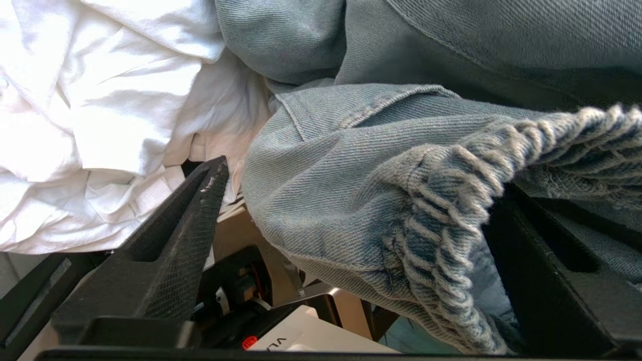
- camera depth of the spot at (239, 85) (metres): 0.306
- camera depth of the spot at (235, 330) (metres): 0.481
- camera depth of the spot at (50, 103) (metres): 0.208
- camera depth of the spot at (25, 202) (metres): 0.234
